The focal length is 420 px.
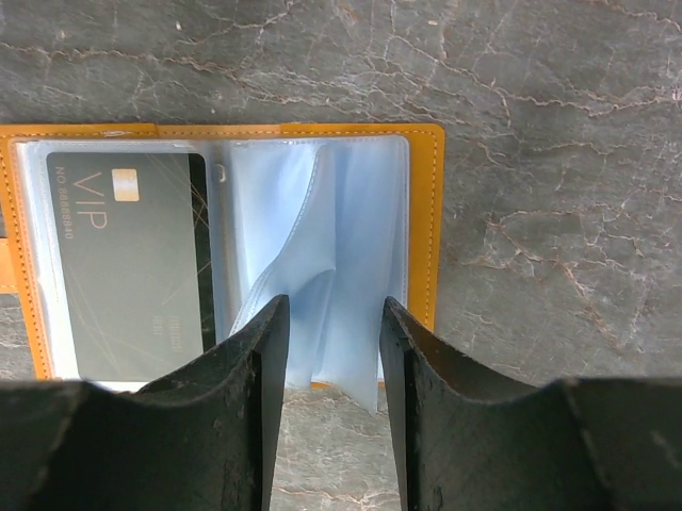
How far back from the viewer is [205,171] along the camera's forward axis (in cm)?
14.3

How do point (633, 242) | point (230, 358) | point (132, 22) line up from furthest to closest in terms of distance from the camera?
1. point (633, 242)
2. point (132, 22)
3. point (230, 358)

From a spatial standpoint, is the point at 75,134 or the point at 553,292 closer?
the point at 75,134

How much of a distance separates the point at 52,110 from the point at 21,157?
0.065ft

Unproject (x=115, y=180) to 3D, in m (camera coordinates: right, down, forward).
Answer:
(-0.077, -0.026, 0.143)

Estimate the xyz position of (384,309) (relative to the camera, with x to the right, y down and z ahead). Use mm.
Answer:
(15, 18, 140)

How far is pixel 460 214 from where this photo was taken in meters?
0.160

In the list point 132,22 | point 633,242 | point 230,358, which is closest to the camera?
point 230,358

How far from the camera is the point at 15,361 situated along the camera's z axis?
0.170 metres

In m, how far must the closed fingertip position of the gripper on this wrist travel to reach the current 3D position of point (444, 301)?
0.049

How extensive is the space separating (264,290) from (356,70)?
0.280 ft

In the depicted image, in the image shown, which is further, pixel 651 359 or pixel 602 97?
pixel 651 359

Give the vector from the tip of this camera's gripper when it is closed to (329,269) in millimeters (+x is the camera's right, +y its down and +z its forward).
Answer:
(-1, -13, 5)

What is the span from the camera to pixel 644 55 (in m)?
0.148

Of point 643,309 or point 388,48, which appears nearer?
point 388,48

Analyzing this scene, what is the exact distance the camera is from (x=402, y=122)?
15.1 cm

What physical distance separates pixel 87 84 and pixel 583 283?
0.202 metres

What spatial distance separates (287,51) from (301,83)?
0.011 metres

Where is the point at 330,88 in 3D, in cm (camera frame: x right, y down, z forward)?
(-0.3, -6.0, 14.7)

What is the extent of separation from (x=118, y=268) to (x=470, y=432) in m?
0.138

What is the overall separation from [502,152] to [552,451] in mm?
137

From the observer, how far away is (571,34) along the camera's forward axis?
0.145 metres

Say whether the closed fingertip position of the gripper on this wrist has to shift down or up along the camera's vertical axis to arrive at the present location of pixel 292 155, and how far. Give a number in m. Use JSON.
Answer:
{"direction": "up", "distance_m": 0.053}

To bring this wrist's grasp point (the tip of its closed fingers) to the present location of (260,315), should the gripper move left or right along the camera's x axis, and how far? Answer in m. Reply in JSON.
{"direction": "left", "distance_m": 0.021}

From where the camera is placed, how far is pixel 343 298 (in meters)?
0.158

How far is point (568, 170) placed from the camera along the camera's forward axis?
0.157 metres

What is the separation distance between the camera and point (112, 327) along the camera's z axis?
154 mm
